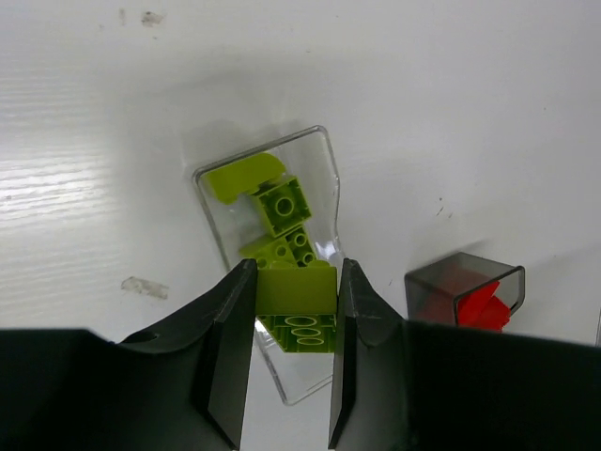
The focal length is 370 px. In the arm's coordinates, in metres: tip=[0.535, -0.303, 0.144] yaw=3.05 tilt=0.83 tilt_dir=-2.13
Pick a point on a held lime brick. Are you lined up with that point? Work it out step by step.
Held lime brick: at (298, 287)
Going straight down, the gripper lands at: (285, 270)
Error right in the image ≈ 0.000 m
Error up in the image ≈ -0.004 m
Image right, in the arm's axes = (cos(yaw), sin(yaw)) = (cos(3.05), sin(3.05)) = (-0.996, 0.091)
Image up, in the arm's axes = (-sin(yaw), cos(yaw)) = (-0.091, -0.996)
Move = error right * image right + error up * image up = 0.000 * (-0.996, 0.091) + (-0.004) * (-0.091, -0.996) = (0.000, 0.004) m
Target = tip + move = (0.535, -0.303) + (0.000, 0.004) = (0.535, -0.299) m
Length of the move = sqrt(0.000^2 + 0.004^2) = 0.004 m
Lined up (within 0.02 m)? 0.004 < 0.02, so yes
